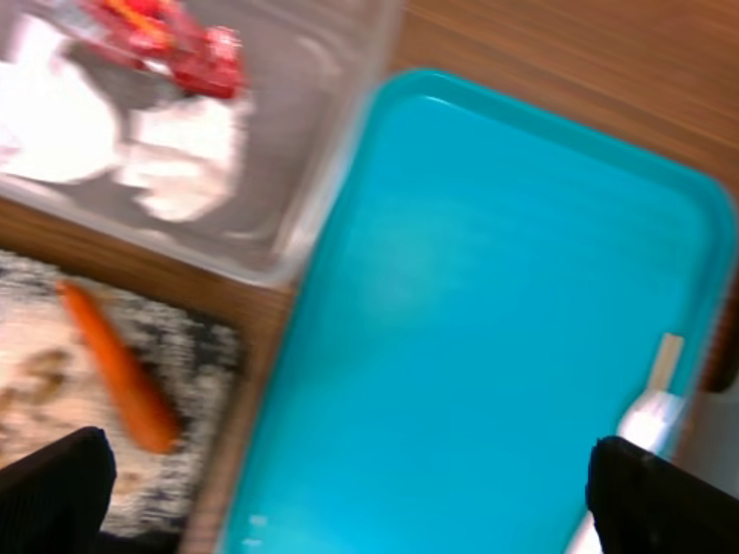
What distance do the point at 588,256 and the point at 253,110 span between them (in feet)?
0.887

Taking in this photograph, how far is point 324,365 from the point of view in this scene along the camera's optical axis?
358 millimetres

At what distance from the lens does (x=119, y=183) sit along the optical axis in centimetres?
32.3

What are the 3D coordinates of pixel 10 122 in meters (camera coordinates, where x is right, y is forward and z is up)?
(-0.201, 0.271, 0.087)

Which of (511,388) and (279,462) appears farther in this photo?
(511,388)

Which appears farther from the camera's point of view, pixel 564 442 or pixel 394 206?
pixel 564 442

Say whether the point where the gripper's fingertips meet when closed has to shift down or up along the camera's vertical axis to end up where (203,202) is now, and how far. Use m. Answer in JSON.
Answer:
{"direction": "up", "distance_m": 0.081}

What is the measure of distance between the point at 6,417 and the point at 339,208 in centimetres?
26.4

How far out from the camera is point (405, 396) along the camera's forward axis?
368mm

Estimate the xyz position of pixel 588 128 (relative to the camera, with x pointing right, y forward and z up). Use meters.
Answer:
(0.161, 0.371, 0.109)

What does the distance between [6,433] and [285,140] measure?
10.69 inches

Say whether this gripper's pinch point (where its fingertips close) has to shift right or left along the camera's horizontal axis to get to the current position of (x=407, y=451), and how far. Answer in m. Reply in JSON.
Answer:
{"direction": "right", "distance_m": 0.032}

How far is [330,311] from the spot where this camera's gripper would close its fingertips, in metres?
0.263

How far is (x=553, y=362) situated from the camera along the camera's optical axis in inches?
15.16

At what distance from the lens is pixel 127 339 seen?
0.336 metres

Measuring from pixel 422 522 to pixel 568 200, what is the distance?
0.266 metres

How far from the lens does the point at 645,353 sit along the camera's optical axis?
1.298 ft

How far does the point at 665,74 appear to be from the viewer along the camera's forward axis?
394 mm

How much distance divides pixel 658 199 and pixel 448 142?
17.3 centimetres

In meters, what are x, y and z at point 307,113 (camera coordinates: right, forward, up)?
(-0.044, 0.350, 0.115)

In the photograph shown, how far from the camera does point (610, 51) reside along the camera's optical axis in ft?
1.267

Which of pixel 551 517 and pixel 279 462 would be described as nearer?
pixel 279 462

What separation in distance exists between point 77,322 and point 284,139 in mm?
183

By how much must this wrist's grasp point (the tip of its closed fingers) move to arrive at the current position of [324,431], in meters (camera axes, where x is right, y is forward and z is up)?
(-0.029, 0.265, -0.078)

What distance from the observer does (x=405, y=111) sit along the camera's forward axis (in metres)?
0.360
